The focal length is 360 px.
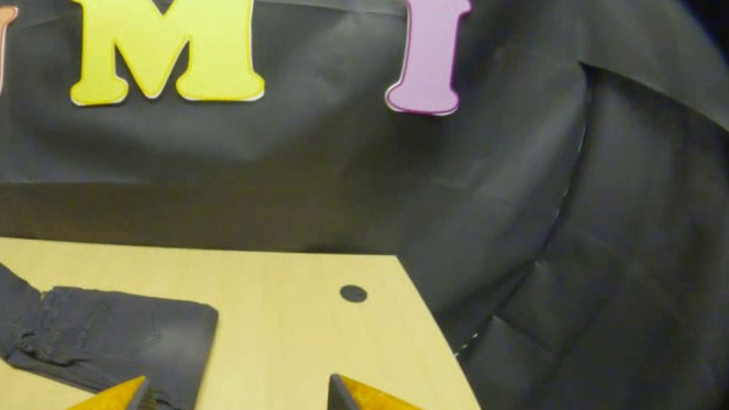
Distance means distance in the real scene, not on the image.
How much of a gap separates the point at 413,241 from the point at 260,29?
58.1 cm

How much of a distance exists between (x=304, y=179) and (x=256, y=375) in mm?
401

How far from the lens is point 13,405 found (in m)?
0.212

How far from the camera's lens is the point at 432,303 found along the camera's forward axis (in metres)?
0.898

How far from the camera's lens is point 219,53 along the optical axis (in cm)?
51.5

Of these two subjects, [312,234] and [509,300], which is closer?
[312,234]

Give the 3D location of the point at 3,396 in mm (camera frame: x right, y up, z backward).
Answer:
(-455, -295, -213)

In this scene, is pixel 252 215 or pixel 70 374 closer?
pixel 70 374

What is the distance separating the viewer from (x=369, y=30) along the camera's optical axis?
1.892 feet

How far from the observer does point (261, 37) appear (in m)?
0.526

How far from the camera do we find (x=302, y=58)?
0.562 m

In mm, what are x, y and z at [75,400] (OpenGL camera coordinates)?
(-350, -291, -273)

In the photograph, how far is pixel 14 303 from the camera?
0.324 m

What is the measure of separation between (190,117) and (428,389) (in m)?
0.641

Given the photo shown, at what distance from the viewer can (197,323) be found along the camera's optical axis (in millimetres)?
464

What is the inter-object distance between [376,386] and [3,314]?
0.596 m

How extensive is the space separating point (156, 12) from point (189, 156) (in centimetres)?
31.6

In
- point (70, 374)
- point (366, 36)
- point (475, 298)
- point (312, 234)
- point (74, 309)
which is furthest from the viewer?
point (475, 298)

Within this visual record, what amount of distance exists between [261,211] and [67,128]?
1.427 ft

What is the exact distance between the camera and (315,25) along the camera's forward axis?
0.547 meters

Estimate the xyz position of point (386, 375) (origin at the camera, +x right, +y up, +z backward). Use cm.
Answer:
(5.2, -28.7, -48.7)

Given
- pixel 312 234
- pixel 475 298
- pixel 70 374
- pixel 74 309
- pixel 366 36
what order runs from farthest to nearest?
1. pixel 475 298
2. pixel 312 234
3. pixel 366 36
4. pixel 74 309
5. pixel 70 374

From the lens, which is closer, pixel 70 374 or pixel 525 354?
pixel 70 374
